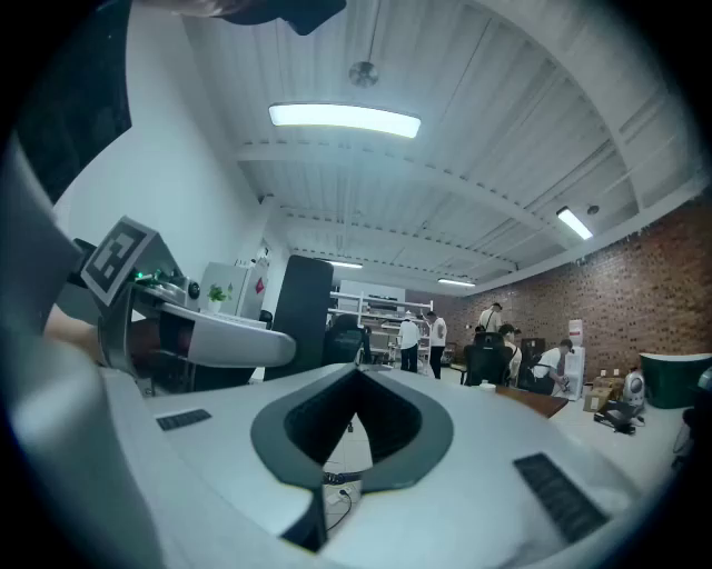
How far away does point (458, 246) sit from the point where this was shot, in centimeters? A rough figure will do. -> 301 cm
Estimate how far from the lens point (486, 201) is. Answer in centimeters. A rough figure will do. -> 163 cm
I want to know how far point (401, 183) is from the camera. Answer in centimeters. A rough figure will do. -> 188 cm
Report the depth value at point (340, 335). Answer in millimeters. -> 1831 mm
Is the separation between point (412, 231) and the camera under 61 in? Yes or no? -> no
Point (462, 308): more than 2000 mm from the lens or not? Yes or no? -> yes
